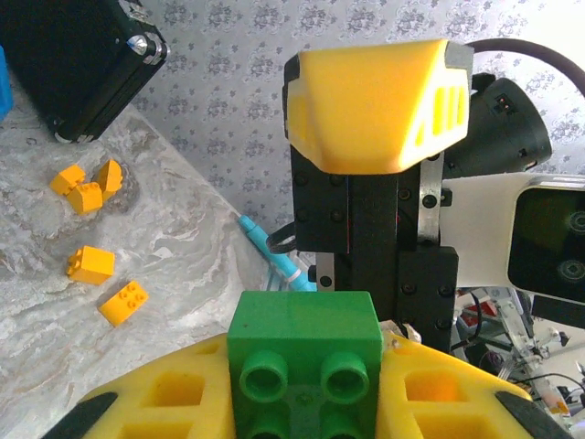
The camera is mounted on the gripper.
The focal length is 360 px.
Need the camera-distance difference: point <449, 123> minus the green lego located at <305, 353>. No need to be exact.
About 0.02 meters further away.

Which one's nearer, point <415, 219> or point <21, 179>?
Point <415, 219>, by the look of it.

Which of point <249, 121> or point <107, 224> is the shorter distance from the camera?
Point <107, 224>, by the look of it.

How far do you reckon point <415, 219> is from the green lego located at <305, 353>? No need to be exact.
Around 0.10 meters, point to point.

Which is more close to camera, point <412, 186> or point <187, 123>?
Going with point <412, 186>.

